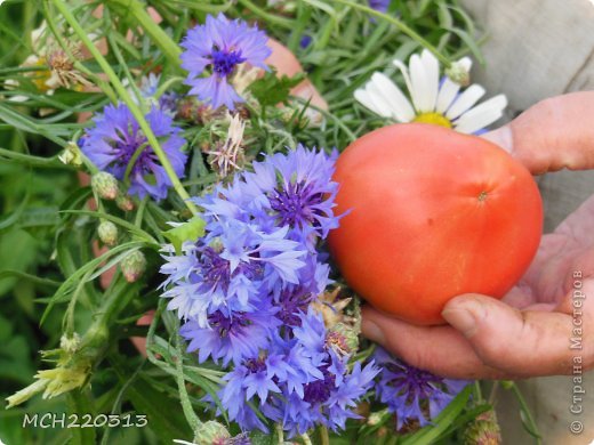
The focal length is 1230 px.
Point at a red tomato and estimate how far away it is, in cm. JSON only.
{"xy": [432, 219], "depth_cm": 42.2}
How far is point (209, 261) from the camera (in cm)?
38.4
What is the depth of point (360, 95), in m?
0.527
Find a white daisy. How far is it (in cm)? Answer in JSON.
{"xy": [431, 97], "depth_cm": 53.9}
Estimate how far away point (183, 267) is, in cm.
38.5
